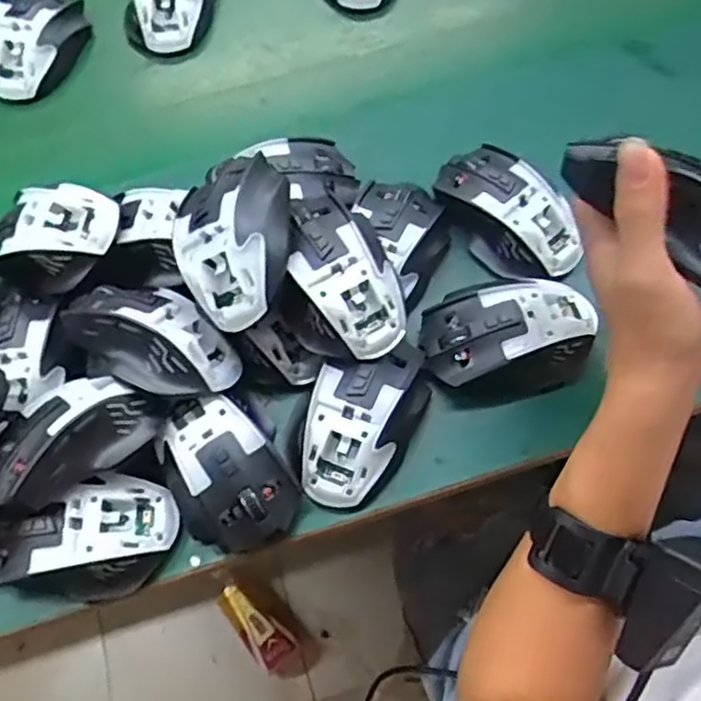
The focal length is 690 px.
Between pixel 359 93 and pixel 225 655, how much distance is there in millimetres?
892

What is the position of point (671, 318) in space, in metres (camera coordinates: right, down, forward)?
(0.150, -0.015, 0.324)

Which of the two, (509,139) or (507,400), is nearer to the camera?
(507,400)

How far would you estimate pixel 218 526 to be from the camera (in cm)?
41.6

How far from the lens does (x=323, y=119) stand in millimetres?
700

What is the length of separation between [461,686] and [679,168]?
0.297 m

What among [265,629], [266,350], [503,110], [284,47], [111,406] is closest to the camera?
[111,406]

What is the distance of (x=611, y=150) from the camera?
0.338 m

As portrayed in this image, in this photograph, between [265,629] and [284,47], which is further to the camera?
[265,629]

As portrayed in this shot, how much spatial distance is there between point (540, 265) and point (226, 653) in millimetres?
905

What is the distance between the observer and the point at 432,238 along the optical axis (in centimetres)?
50.3

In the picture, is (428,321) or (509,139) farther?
(509,139)

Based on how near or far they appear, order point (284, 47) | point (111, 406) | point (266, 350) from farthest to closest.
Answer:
point (284, 47)
point (266, 350)
point (111, 406)

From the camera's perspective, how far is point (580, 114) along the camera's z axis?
0.689 metres

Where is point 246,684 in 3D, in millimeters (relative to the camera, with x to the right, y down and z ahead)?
(-167, 534, 1111)

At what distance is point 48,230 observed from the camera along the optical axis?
0.446m

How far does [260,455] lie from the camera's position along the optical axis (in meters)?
0.418

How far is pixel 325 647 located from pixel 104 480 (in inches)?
32.23

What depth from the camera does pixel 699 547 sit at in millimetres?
349

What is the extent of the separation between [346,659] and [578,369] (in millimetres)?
835

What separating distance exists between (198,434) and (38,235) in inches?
6.63

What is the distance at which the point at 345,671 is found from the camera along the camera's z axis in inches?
43.83

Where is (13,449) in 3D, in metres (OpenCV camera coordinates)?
(-0.193, 0.056, 0.396)
